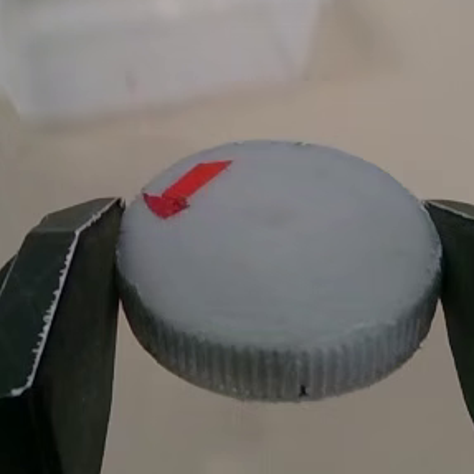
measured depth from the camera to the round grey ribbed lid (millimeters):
87
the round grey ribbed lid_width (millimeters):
43
